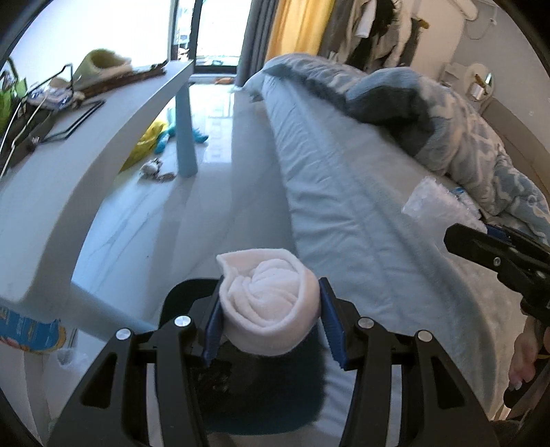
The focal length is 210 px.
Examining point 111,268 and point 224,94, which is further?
point 224,94

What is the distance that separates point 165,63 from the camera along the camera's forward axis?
1.132ft

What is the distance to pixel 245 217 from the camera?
2.354 feet

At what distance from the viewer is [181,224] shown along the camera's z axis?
2.142 ft

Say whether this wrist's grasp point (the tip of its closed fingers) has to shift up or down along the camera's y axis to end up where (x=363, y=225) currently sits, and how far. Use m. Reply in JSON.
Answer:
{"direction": "up", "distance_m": 0.039}

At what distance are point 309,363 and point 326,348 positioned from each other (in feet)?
0.143

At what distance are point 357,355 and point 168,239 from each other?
2.147ft

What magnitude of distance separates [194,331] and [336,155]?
340mm

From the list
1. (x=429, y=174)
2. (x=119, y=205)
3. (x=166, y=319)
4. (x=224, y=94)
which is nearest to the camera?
(x=166, y=319)

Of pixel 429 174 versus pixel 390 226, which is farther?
pixel 429 174

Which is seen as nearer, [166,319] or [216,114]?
[166,319]

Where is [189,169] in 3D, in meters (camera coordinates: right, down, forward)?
(-0.332, -0.234, 0.770)

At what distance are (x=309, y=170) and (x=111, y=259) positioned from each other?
633mm

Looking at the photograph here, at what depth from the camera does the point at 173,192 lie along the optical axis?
0.725m

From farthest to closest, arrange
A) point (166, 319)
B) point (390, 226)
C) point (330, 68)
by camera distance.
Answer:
1. point (330, 68)
2. point (166, 319)
3. point (390, 226)

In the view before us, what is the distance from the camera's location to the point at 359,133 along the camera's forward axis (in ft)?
1.052

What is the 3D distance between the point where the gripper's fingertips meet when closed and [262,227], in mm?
576

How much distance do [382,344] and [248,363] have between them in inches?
18.60

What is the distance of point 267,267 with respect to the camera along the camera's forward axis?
0.378ft

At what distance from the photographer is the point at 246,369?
41.7 centimetres

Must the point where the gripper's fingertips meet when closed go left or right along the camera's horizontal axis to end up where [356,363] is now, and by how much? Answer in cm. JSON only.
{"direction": "right", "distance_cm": 3.1}

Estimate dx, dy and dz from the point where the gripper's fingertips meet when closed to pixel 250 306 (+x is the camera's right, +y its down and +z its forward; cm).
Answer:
(-1.0, 0.0, -4.2)

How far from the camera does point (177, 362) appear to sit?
5.3 cm

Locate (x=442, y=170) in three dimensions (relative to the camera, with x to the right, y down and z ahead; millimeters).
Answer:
(332, -113, 305)

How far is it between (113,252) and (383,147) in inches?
30.03

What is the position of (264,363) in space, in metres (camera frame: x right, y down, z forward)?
(-0.021, 0.316, 0.419)

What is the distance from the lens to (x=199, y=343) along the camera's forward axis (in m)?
0.068
